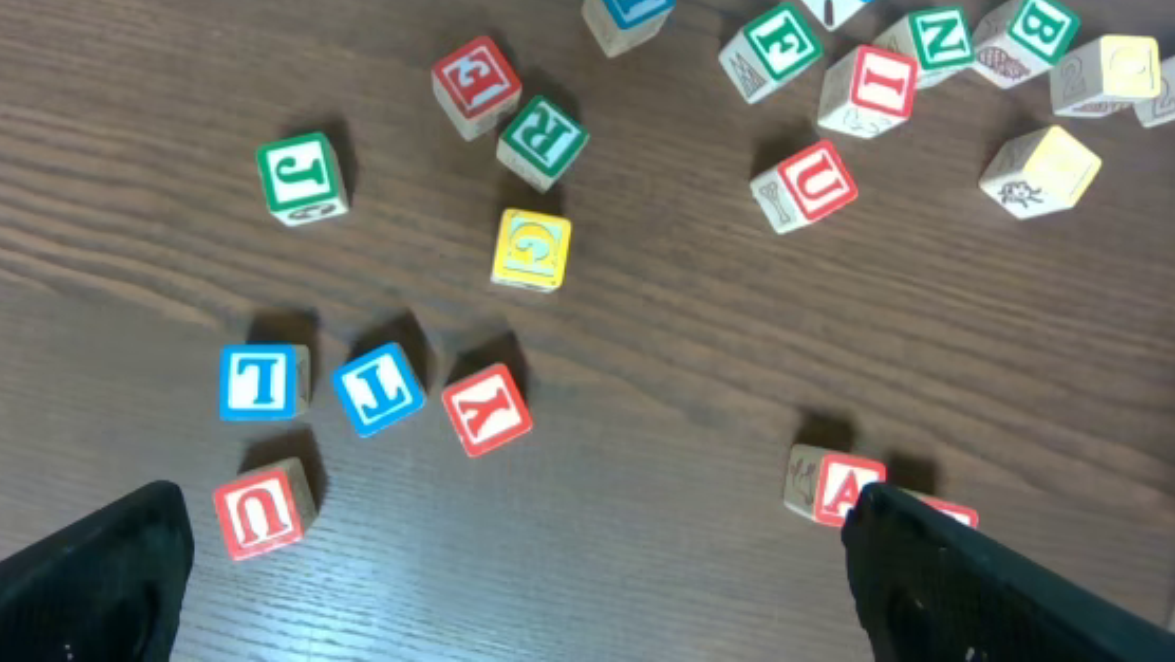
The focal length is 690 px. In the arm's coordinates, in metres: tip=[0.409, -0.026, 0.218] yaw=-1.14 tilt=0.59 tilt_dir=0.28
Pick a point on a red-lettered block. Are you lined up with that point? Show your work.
Red-lettered block: pixel (487, 407)
Going straight down, the gripper lands at: (462, 420)
Error right in the picture ≈ 0.010 m
Error up in the picture ≈ 0.005 m
Picture right, in the arm's axes = (cos(yaw), sin(yaw)) = (cos(-1.14), sin(-1.14)) = (0.418, -0.909)
Picture up, in the arm's axes = (-sin(yaw), cos(yaw)) = (0.909, 0.418)
Move = error right * picture right + error up * picture up = 0.010 * (0.418, -0.909) + 0.005 * (0.909, 0.418) = (0.009, -0.007) m
New position = tip + move = (0.409, -0.026) + (0.009, -0.007) = (0.418, -0.033) m
Distance to move = sqrt(0.009^2 + (-0.007)^2) = 0.011 m
Lined up (within 0.02 m)? 0.011 < 0.02, so yes
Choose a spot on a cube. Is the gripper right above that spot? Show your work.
Cube: pixel (1040, 174)
Going straight down, the gripper lands at: (462, 420)
Error right in the picture ≈ 0.266 m
Error up in the picture ≈ 0.113 m
Picture right, in the arm's axes = (cos(yaw), sin(yaw)) = (cos(-1.14), sin(-1.14)) = (0.418, -0.909)
Picture up, in the arm's axes = (-sin(yaw), cos(yaw)) = (0.909, 0.418)
Move = error right * picture right + error up * picture up = 0.266 * (0.418, -0.909) + 0.113 * (0.909, 0.418) = (0.214, -0.195) m
New position = tip + move = (0.409, -0.026) + (0.214, -0.195) = (0.623, -0.221) m
Distance to move = sqrt(0.214^2 + (-0.195)^2) = 0.290 m
Lined up (within 0.02 m)? 0.290 >= 0.02, so no
